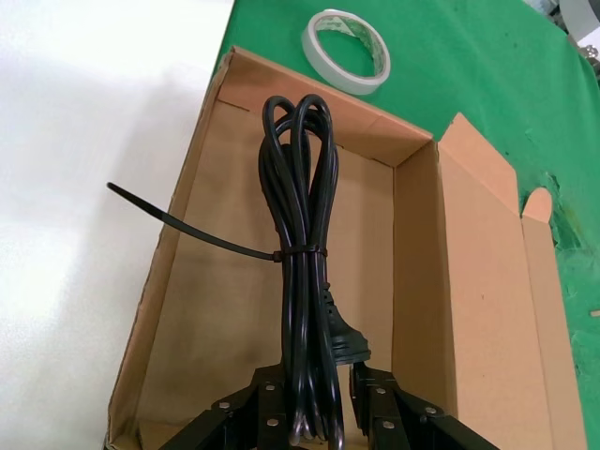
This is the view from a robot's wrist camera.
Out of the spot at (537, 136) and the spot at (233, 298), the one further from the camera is the spot at (537, 136).
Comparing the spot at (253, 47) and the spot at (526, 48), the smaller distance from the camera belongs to the spot at (253, 47).
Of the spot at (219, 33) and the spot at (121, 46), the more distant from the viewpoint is the spot at (219, 33).
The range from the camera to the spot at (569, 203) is 0.458 m.
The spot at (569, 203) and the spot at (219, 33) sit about 0.454 m from each other.
